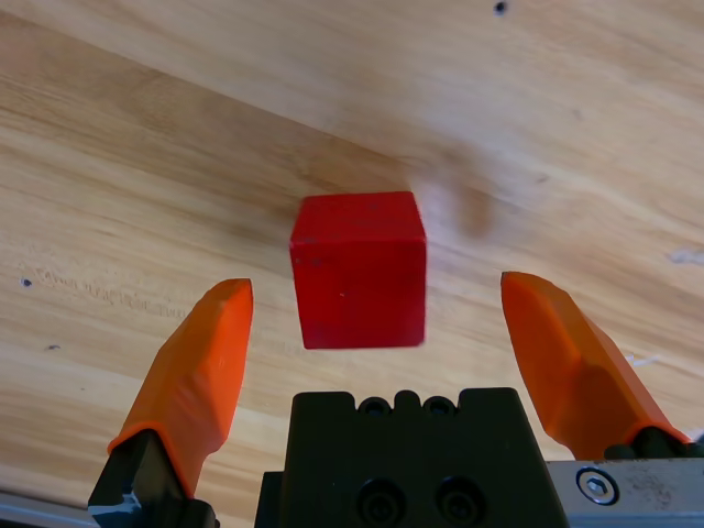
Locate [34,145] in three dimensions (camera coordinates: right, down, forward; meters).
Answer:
(-0.112, -0.043, 0.152)

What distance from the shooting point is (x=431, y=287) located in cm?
17.8

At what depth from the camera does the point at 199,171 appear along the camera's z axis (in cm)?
15.6

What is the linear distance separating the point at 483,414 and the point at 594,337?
4.2 centimetres

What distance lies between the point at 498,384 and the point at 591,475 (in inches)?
5.48

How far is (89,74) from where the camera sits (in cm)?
14.1

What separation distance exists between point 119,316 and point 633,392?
187mm

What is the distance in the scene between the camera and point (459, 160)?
15.3 centimetres

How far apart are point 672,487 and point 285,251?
0.444 feet

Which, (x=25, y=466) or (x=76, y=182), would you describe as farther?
(x=25, y=466)

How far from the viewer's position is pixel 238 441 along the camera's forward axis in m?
0.23

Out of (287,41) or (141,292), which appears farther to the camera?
(141,292)

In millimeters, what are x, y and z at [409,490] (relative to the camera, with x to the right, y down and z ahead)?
(9, 33, 63)

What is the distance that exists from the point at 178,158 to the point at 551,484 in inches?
5.78

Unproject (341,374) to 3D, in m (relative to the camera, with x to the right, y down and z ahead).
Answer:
(-0.004, 0.050, 0.202)

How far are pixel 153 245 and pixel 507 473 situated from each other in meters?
0.15

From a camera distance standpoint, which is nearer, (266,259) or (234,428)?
(266,259)

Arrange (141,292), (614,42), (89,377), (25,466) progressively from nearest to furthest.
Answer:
(614,42), (141,292), (89,377), (25,466)

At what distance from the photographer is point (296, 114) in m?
0.15

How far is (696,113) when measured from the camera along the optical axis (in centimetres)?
14.4

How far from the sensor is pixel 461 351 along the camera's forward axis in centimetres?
19.4

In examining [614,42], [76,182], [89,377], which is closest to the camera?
[614,42]

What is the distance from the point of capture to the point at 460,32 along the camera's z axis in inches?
5.26
